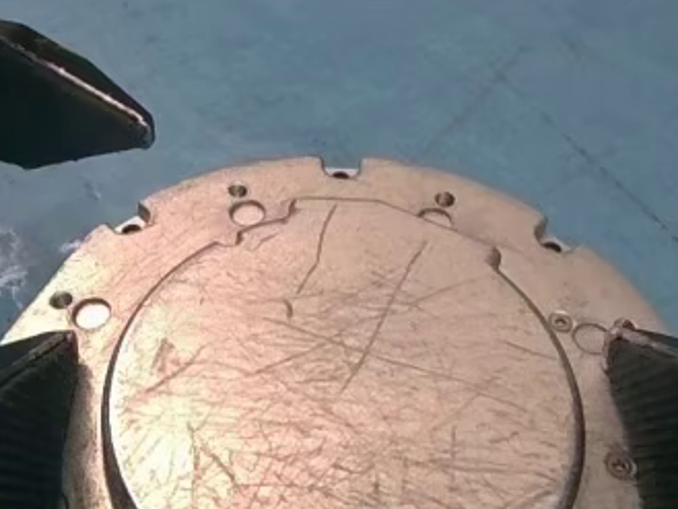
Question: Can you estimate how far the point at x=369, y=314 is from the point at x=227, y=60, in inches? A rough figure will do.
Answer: approx. 6 inches

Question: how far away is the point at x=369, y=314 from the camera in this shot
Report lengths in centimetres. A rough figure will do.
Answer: approx. 10 centimetres

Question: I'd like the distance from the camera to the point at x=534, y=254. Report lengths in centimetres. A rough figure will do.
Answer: approx. 12 centimetres

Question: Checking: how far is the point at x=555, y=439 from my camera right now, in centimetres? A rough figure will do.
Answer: approx. 9 centimetres

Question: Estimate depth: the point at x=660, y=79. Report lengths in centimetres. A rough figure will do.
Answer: approx. 22 centimetres

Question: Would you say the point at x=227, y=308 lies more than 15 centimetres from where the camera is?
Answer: no

